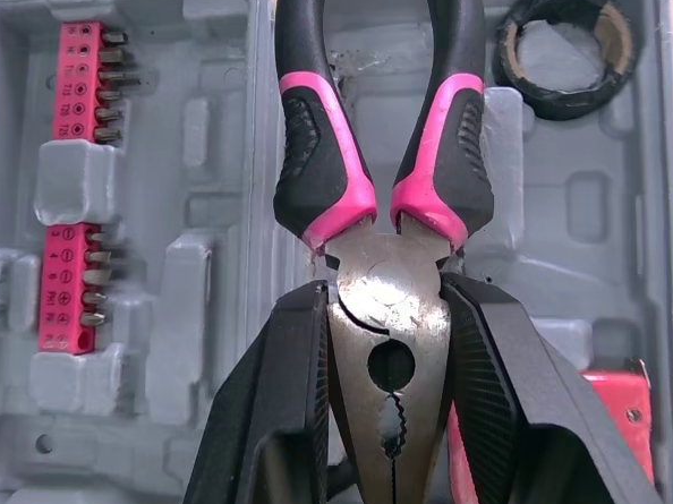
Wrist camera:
How far from the camera would you say the spot at <453, 287> is? 8.6 cm.
What is the direct line distance between the spot at <605, 296> and the spot at <597, 290>? 0.3 cm.
how far away is the spot at <41, 406> from the camera in this shot 15.7 cm.
Tell me how far into the scene the spot at <605, 296> sits, measured from the camera. 14.1 cm.
Estimate how far the spot at <188, 92> lies from the spot at <57, 386> in the physical scene. 11.7 cm.
Of the spot at <188, 92> and the spot at <597, 290>, which has the smaller depth? The spot at <597, 290>.
